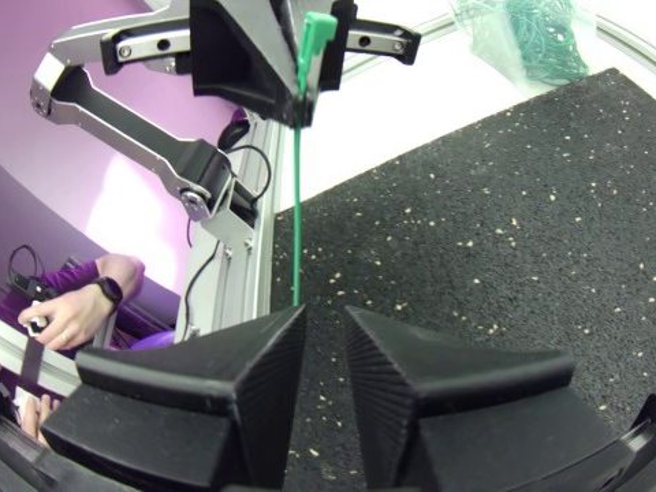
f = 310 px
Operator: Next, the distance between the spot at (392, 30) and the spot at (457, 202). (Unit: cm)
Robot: approx. 21 cm
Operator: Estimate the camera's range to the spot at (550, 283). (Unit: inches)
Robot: approx. 8 in
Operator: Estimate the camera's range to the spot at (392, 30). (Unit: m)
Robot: approx. 0.14 m
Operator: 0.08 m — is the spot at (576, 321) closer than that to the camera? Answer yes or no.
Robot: no
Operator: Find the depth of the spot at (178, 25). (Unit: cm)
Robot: approx. 11 cm
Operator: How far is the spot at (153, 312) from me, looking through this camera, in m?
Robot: approx. 1.47 m
